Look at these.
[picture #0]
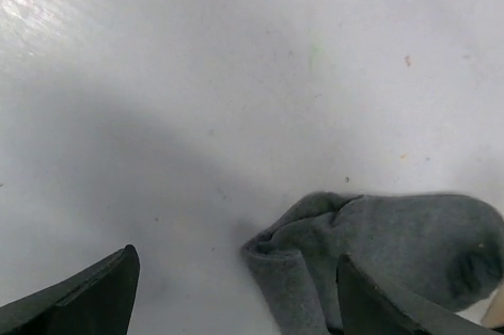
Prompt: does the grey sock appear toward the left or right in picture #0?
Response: Right.

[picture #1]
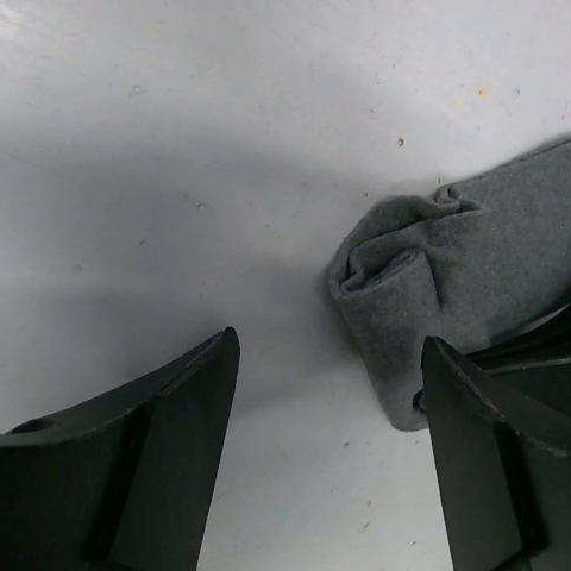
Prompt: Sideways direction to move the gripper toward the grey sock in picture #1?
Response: Right.

